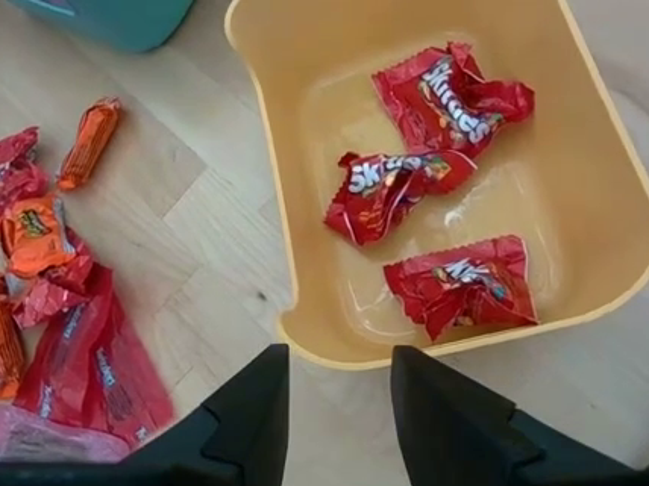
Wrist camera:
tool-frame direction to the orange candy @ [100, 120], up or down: up
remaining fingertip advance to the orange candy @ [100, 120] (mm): 261
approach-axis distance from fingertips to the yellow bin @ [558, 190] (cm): 13.9
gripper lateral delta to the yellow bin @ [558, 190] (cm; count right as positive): 11.6
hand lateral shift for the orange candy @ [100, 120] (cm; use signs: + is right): -14.9
